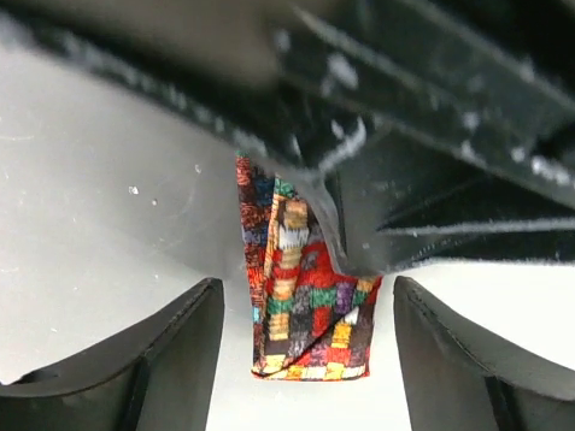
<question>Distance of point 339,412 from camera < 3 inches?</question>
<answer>No.</answer>
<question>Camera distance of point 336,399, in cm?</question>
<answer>17.8 centimetres.</answer>
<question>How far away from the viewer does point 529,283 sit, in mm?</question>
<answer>157 millimetres.</answer>
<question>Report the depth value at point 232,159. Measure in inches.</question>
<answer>5.7 inches.</answer>
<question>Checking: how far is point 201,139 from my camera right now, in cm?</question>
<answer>14.1 centimetres.</answer>
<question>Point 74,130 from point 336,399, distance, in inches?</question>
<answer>5.2 inches.</answer>
